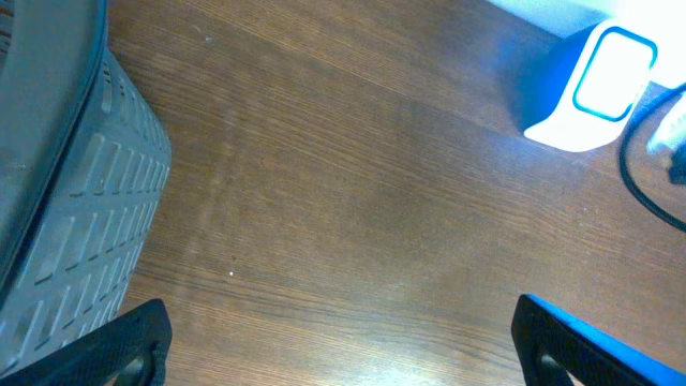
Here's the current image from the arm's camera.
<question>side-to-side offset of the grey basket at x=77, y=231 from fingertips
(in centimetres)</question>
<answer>Roughly 12.0 cm left.</answer>
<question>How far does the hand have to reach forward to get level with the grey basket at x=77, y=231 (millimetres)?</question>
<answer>That'd be 61 mm.</answer>
